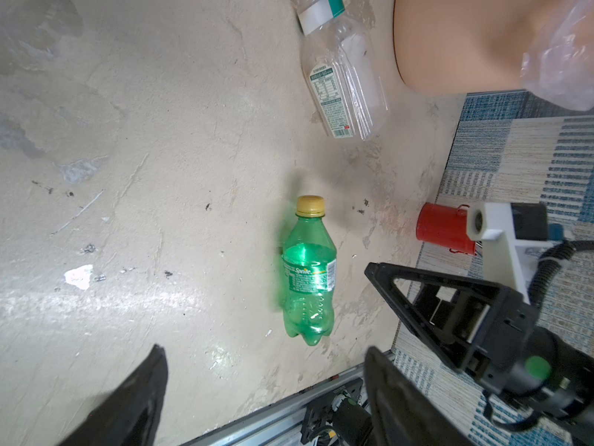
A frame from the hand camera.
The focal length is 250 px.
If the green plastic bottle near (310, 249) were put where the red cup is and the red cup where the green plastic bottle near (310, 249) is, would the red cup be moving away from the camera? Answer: no
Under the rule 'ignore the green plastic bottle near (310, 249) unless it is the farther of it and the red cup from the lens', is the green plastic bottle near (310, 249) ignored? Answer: yes
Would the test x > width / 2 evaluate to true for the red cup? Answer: yes
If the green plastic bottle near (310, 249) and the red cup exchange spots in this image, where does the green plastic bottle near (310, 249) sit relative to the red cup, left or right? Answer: right
